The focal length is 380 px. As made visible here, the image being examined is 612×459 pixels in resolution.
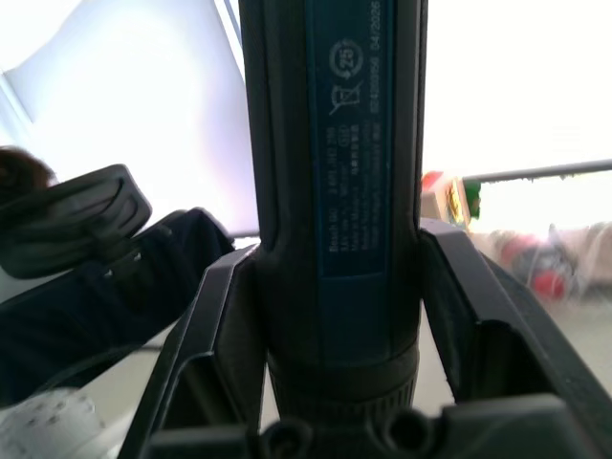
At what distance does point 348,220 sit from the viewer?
69mm

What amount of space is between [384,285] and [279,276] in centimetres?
2.1

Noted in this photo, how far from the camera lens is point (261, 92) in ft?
0.22

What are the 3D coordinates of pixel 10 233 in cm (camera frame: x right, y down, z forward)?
(-61.5, 1.5, 76.1)

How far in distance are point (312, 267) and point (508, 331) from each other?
3.5 centimetres

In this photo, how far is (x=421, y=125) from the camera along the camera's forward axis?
6.8 centimetres

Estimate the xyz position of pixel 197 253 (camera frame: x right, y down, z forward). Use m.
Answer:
(-0.276, 0.068, 0.939)

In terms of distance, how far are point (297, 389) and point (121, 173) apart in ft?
2.89

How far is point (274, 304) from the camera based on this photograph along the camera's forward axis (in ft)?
0.26

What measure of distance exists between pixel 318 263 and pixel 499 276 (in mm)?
32

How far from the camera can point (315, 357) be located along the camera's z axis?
0.263 feet

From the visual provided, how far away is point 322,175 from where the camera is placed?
0.07 meters

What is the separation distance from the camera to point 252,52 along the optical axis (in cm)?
6.5

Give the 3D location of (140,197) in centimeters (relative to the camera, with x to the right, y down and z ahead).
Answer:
(-39.3, -6.9, 87.3)

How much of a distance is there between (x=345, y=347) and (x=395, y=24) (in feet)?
0.20

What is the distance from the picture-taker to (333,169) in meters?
0.07

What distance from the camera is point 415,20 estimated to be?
0.06 meters

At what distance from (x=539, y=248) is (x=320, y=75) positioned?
18.74 inches
